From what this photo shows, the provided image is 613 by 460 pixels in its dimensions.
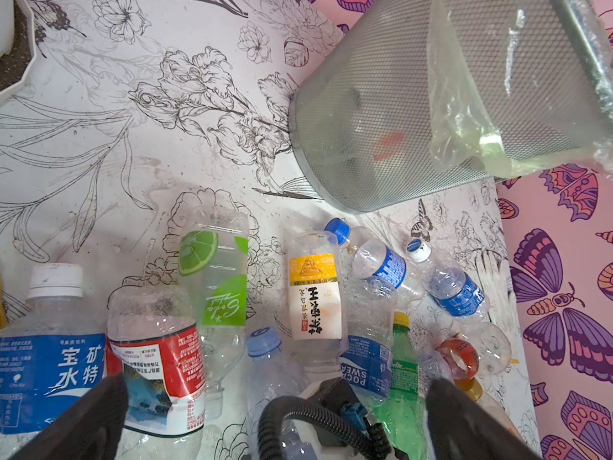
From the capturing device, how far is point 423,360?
0.446 m

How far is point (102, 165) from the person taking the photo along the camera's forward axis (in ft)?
0.862

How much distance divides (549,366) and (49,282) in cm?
91.9

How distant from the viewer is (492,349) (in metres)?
0.515

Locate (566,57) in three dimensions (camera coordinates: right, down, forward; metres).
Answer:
(0.168, -0.106, 0.215)

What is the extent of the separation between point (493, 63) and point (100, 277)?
345 mm

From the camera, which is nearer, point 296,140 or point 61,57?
point 61,57

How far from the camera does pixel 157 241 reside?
0.280 meters

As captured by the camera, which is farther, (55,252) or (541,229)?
(541,229)

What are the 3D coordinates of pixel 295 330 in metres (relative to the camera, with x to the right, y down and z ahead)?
(-0.014, 0.099, 0.326)

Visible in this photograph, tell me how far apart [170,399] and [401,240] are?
43.4 cm

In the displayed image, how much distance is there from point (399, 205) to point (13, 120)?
0.524 metres

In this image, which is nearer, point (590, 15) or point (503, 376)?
point (590, 15)

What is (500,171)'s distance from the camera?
11.13 inches

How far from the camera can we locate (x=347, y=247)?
44.3cm

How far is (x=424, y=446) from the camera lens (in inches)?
14.37

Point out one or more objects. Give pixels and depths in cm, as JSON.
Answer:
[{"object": "green Sprite bottle", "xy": [402, 393], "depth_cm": 37.0}, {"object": "blue-label bottle", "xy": [44, 355], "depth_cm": 16.4}, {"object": "lime-label bottle", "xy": [216, 279], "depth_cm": 25.1}, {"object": "yellow-label bottle", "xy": [315, 294], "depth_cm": 32.4}, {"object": "red-label bottle", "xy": [157, 360], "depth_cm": 19.3}]

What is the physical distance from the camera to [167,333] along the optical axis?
0.640 feet
